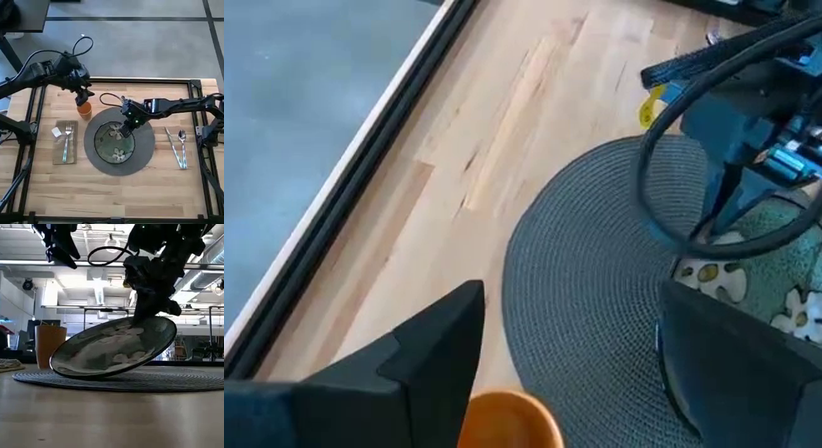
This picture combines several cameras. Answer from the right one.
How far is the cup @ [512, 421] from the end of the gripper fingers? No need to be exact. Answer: 20 cm
